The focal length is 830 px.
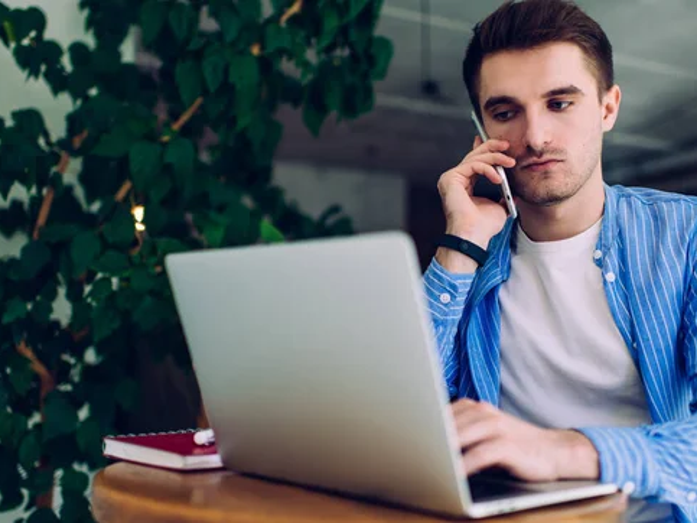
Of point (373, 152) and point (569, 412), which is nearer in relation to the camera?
point (569, 412)

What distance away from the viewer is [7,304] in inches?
81.2

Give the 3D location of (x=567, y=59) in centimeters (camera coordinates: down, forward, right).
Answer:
(-33, 135, 36)

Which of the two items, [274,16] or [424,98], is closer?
[274,16]

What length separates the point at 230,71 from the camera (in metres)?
2.02

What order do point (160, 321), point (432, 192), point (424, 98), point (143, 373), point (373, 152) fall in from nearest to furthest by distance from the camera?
point (160, 321), point (143, 373), point (424, 98), point (373, 152), point (432, 192)

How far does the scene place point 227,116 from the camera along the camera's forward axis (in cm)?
216

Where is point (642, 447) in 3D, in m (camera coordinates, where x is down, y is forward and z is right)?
(0.19, 0.85, 0.31)

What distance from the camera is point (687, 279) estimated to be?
119 cm

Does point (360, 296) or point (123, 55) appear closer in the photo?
point (360, 296)

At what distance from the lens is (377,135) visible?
8878 mm

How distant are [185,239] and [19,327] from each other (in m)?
0.46

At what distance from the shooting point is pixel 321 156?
33.3 feet

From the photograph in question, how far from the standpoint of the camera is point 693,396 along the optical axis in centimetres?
106

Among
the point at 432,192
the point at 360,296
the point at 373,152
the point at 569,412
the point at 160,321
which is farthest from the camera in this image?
the point at 432,192

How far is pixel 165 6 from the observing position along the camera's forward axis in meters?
2.07

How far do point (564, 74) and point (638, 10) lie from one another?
162 inches

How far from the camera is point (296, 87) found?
2.22m

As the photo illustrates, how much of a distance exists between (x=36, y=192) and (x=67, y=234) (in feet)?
0.73

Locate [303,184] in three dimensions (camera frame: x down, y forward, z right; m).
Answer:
(-0.98, 10.57, -0.56)

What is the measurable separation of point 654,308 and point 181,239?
1.35m

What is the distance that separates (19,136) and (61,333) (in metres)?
0.50

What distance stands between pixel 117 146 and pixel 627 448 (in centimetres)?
151
